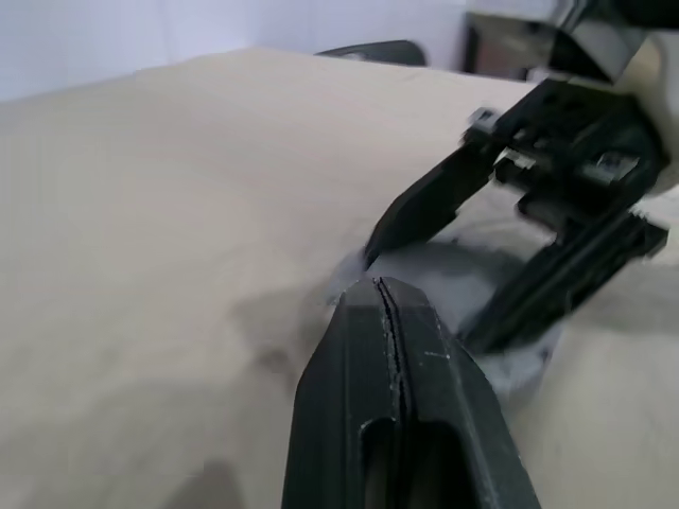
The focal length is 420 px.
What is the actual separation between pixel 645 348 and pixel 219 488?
189 mm

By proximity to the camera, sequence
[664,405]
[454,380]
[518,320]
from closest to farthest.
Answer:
1. [454,380]
2. [518,320]
3. [664,405]

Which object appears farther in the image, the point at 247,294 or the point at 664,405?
the point at 247,294

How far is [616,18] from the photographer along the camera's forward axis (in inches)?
4.72

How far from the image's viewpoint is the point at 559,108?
0.501ft

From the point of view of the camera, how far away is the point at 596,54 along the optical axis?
5.16 inches

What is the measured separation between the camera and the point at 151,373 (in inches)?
6.96

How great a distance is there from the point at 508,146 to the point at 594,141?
3.2 cm

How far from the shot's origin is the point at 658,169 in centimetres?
15.0

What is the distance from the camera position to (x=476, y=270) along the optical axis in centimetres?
17.6

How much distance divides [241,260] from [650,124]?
0.20 m

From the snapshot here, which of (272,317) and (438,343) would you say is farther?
(272,317)

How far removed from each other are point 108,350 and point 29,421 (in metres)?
0.04

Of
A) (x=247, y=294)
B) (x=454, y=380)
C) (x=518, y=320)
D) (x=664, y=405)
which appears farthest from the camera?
(x=247, y=294)

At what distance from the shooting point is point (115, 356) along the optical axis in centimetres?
18.3

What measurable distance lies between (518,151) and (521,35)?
4.9 centimetres

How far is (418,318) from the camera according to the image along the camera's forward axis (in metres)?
0.07

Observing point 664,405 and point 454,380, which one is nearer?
point 454,380

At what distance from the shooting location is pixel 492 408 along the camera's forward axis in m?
0.06

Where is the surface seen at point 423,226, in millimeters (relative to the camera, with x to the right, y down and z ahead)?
(39, -14, 197)

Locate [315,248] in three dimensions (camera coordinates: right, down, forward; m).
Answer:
(-0.015, -0.004, 0.251)

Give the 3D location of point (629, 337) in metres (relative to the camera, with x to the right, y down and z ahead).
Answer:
(0.134, 0.039, 0.194)

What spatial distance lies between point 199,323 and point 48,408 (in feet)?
0.22
